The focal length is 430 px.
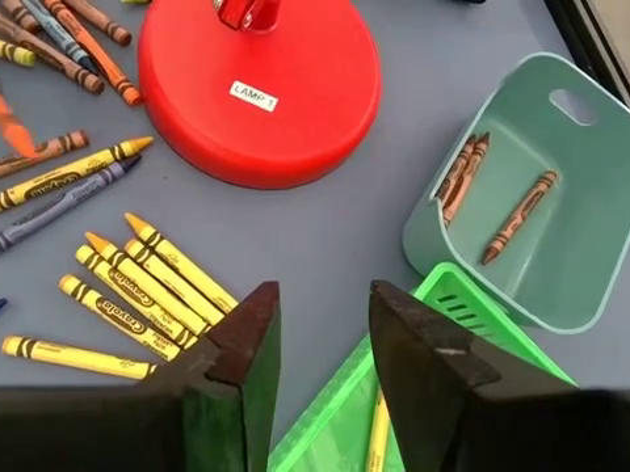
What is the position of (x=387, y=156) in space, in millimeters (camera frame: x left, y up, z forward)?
(-47, 52, 285)

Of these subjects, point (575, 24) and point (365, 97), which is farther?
point (575, 24)

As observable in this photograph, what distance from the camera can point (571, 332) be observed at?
0.715ft

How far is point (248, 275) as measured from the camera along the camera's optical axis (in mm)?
239

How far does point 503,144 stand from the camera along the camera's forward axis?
310 mm

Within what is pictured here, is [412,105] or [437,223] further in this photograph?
[412,105]

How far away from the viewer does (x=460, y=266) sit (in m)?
0.21

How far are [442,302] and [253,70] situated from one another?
165mm

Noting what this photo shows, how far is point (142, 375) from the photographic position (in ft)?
0.68

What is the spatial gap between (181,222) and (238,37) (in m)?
0.11

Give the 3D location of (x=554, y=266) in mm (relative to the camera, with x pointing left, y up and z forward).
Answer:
(-148, -19, 274)

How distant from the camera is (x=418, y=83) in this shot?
308 millimetres

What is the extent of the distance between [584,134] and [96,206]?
0.31 metres

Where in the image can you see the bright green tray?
(377, 392)

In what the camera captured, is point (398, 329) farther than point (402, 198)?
No

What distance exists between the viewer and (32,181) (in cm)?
21.0

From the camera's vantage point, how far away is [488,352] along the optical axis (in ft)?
0.23

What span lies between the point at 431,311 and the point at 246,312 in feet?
0.12
